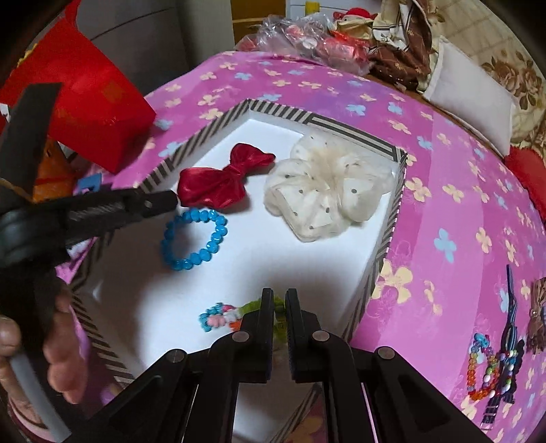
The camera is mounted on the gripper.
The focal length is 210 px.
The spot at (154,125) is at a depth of 11 inches.
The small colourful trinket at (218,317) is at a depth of 6 inches.
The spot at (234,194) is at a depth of 7 inches.
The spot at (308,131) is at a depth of 10 inches.
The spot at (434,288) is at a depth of 6 inches.
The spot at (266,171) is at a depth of 9 inches.
